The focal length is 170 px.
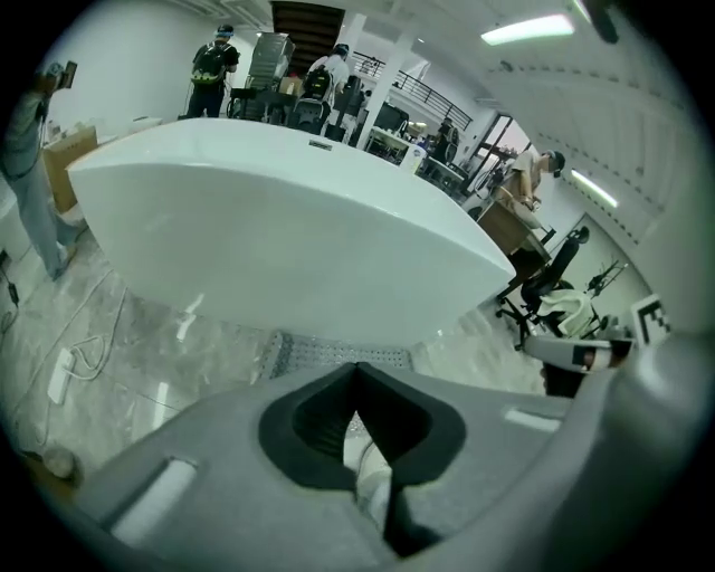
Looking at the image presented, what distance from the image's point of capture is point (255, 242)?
0.988 feet

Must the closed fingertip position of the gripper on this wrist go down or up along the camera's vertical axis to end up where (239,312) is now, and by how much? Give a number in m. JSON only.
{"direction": "down", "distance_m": 0.050}

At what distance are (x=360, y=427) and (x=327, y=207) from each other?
0.681 meters

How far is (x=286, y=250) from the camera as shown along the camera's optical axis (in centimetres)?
32.3

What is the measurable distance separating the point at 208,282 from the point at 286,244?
0.923 ft

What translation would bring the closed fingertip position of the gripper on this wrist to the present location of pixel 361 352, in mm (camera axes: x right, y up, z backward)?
(14, -247, -569)

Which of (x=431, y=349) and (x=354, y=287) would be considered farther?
(x=431, y=349)

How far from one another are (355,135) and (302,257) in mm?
2671

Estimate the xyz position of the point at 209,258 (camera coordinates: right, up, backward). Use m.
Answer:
(-0.336, 0.052, -0.315)

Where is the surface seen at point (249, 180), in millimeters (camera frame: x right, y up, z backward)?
(-161, 153, -210)

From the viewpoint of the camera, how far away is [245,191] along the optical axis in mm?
222

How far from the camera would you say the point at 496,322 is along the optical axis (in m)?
1.304

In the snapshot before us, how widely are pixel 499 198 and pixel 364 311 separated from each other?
5.525 feet

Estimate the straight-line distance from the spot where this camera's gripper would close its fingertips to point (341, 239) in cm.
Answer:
24.4

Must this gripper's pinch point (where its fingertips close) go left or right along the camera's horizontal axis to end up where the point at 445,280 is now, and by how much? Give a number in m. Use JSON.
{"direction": "right", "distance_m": 0.231}

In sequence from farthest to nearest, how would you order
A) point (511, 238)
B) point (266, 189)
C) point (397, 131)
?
point (397, 131) > point (511, 238) > point (266, 189)

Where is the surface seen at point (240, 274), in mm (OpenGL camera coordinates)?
(-279, 17, -363)

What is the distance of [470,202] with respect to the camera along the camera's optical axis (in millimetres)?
1497

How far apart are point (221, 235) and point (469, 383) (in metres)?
1.241

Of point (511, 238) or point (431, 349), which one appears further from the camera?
point (511, 238)

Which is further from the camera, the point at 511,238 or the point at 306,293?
the point at 511,238

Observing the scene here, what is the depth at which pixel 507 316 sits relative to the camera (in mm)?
1487

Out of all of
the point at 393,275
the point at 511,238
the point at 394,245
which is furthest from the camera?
the point at 511,238

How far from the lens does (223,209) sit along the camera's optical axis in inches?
9.38

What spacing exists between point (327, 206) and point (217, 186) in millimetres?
188

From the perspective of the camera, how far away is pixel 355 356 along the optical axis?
657mm

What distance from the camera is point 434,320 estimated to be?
0.600 m
